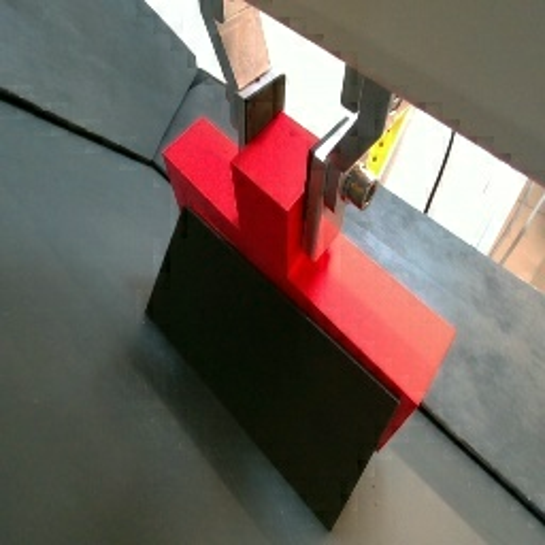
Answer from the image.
For this photo, is point (286, 512) or point (250, 324) closer to the camera? Answer in a sentence.
The nearer one is point (286, 512).
What's the extra depth of point (501, 484) beyond the black fixture located at (254, 394) (centimetres)? Roughly is fine. Answer in a sentence.
It's 15 centimeters farther away.
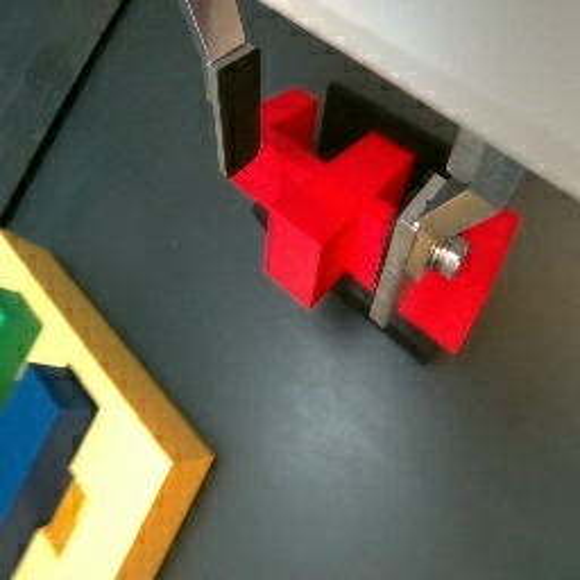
For this photo, is the flat silver metal plate located at (211, 30) or point (28, 227) closer to the camera? Answer in a sentence.
The nearer one is the flat silver metal plate located at (211, 30).
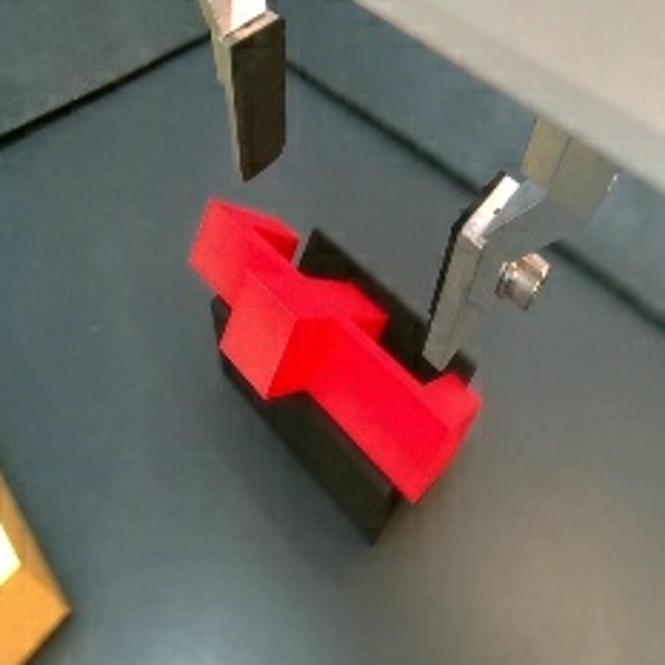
For this photo, is point (261, 303) or point (378, 555) closer to the camera? Answer in a sentence.
The nearer one is point (261, 303).
